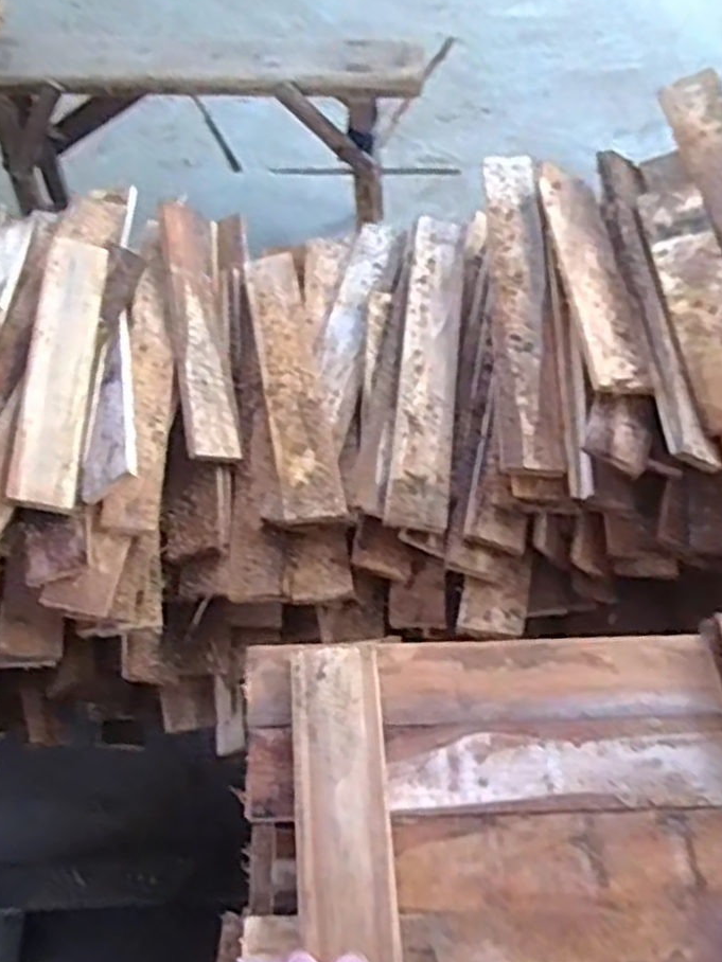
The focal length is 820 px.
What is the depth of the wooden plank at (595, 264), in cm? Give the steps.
Opposite edges: (555, 165), (623, 395)
Actual size ≈ 29.6 cm
Size in pixels = √((623 - 555)² + (395 - 165)²) = 240 px
Depth = focal length · actual size / size in pixels = 820 · 29.6 / 240 = 101.1 cm
